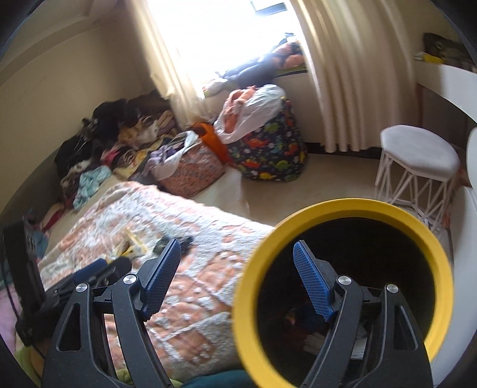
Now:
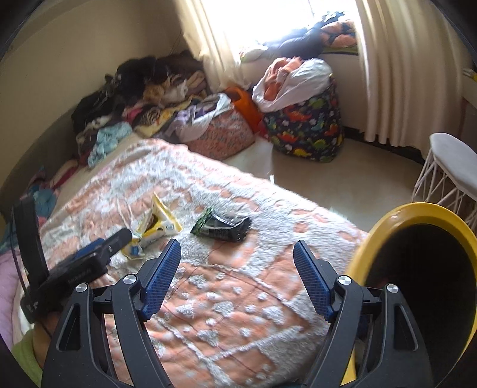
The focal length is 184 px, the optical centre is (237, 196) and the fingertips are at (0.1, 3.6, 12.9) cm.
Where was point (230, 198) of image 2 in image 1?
[181, 224]
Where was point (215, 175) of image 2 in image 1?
[172, 208]
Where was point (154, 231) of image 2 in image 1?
[127, 253]
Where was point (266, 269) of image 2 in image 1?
[201, 271]
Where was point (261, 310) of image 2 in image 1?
[196, 300]
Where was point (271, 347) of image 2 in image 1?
[206, 329]
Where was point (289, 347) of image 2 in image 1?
[222, 329]
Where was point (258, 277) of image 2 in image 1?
[195, 277]
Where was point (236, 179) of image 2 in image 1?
[187, 209]
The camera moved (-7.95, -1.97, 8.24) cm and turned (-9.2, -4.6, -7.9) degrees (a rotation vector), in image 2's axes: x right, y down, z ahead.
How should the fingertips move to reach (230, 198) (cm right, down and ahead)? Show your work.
Same point in image 1: (181, 224)
Lens distortion: too large to triangulate
Depth ≈ 29.4 cm
Right of the camera = (x - centre x) × depth / focal length = (230 - 237) × 29.4 / 184 = -1.1 cm
Down from the camera = (y - centre y) × depth / focal length = (198 - 196) × 29.4 / 184 = 0.3 cm
Offset = (right, down, depth) - fingertips = (-1.1, 0.3, 29.4) - (0.1, 3.6, 12.9) = (-1.2, -3.3, 16.5) cm
Between the fingers? no
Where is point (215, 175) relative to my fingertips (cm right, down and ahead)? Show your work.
Same point in image 1: (172, 208)
Lens distortion: too large to triangulate
Depth ≈ 35.5 cm
Right of the camera = (x - centre x) × depth / focal length = (215 - 237) × 35.5 / 184 = -4.2 cm
Down from the camera = (y - centre y) × depth / focal length = (175 - 196) × 35.5 / 184 = -4.1 cm
Offset = (right, down, depth) - fingertips = (-4.2, -4.1, 35.5) - (0.1, 3.6, 12.9) = (-4.3, -7.7, 22.6) cm
Between the fingers? no
